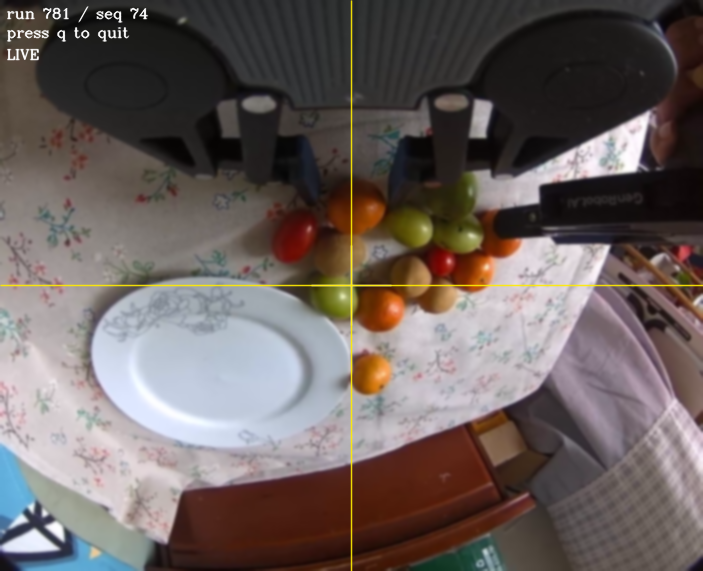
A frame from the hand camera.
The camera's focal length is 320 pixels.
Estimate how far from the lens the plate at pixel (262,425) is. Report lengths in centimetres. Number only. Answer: 27.3
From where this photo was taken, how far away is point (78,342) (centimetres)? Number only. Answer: 17.2
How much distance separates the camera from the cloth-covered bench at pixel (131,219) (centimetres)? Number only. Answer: 14.5
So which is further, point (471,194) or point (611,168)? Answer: point (611,168)
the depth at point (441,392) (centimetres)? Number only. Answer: 34.1
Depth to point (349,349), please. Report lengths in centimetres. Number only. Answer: 25.6
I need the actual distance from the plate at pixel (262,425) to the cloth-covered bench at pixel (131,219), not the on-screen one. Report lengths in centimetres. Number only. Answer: 21.5
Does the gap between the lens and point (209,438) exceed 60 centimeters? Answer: nope
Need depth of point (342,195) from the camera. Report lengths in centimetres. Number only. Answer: 15.6
